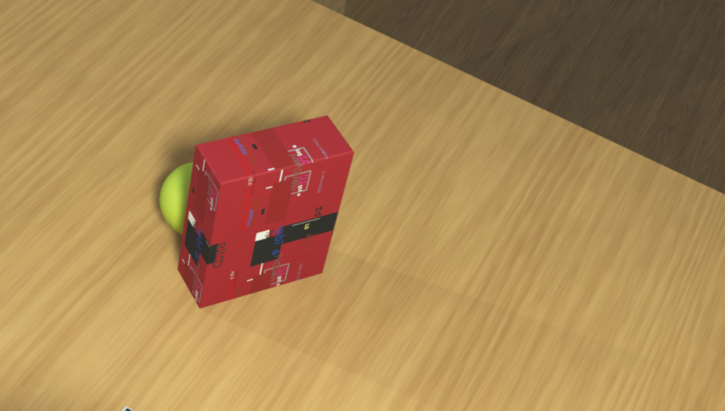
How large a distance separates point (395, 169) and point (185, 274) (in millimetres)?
156

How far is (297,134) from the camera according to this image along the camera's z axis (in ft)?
2.051

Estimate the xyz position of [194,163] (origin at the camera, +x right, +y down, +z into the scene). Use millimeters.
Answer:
(-80, -20, 614)

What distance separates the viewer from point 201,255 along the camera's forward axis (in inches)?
24.96

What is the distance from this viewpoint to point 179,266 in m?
0.665

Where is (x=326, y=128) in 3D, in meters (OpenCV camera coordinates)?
(-0.018, -0.038, 0.632)

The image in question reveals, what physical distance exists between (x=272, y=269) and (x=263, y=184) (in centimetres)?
6.8

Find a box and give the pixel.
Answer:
(262, 209)

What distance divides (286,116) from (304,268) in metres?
0.128

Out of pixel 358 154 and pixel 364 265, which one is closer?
pixel 364 265

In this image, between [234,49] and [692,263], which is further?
[234,49]

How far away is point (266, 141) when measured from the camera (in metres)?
0.617

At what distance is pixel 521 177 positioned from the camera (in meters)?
0.773

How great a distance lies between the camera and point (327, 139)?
2.056ft

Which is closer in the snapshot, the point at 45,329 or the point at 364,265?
the point at 45,329

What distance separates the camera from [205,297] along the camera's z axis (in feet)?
2.129

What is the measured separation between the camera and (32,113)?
2.392ft

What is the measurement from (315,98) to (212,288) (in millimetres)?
182
